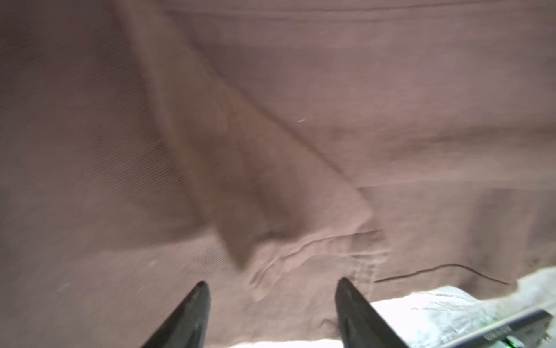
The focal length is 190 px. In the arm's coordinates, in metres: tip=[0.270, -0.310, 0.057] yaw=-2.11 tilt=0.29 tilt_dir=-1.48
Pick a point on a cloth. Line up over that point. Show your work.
Cloth: pixel (248, 146)
Where the gripper would land: (255, 241)
Offset right in the image ≈ -0.004 m
Offset up in the image ≈ 0.061 m
Image right, in the arm's axes = (cos(yaw), sin(yaw)) = (cos(-2.11), sin(-2.11)) = (-0.513, -0.858)
Image up, in the arm's axes = (-sin(yaw), cos(yaw)) = (0.858, -0.513)
Move = offset right × image right + offset up × image up = -0.004 × (-0.513, -0.858) + 0.061 × (0.858, -0.513) = (0.054, -0.028) m
Target = tip + move = (0.270, -0.310) + (0.054, -0.028) = (0.324, -0.338) m
Length of the move = √(0.054² + (-0.028)²) = 0.061 m
Lined up to begin with (within 0.02 m)? 0.061 ≥ 0.02, so no
